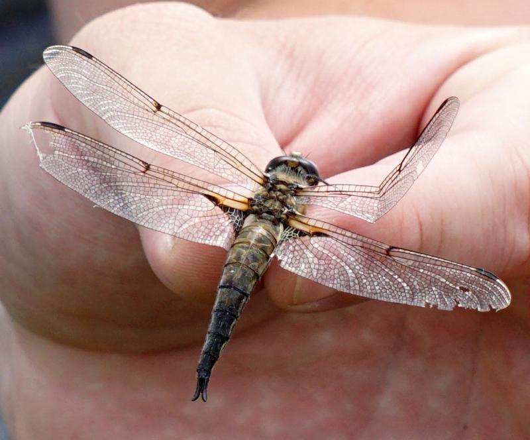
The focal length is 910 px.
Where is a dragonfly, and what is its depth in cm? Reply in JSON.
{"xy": [249, 205], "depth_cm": 12.9}
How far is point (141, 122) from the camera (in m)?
0.136
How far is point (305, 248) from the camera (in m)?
0.124
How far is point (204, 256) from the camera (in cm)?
12.3
